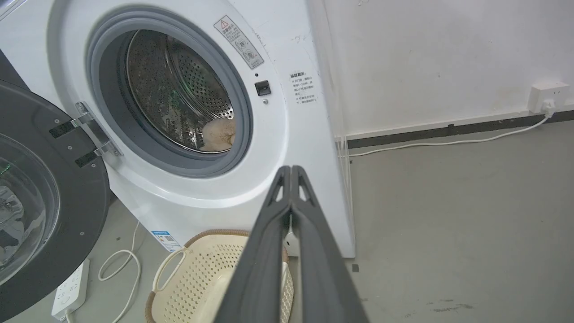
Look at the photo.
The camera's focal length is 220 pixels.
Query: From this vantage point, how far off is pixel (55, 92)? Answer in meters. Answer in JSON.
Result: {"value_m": 0.432}
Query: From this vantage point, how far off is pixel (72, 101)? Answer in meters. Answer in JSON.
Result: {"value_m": 0.458}
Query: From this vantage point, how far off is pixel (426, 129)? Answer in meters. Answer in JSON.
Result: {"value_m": 0.850}
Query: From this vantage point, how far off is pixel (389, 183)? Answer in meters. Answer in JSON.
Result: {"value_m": 0.761}
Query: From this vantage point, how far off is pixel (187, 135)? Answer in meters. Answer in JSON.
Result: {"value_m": 0.641}
